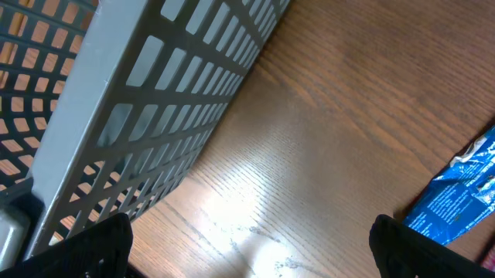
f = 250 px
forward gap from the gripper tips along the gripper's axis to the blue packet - 14 centimeters
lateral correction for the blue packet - Right
